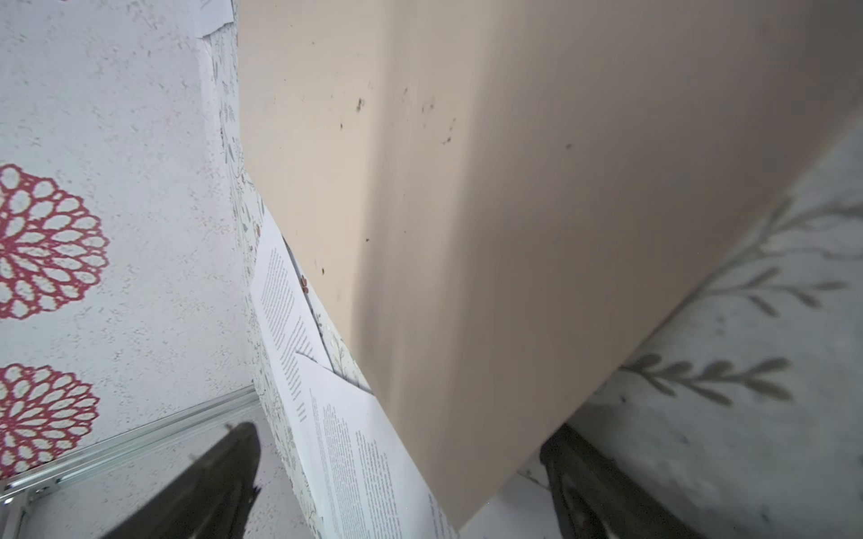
The folder at (513, 210) lies ahead of the gripper tips, along the gripper axis, by two centimetres.
With respect to the gripper tips, the lateral displacement of the folder at (513, 210) is three centimetres right.
In my own camera frame, to point at the folder at (513, 210) I have to go up.
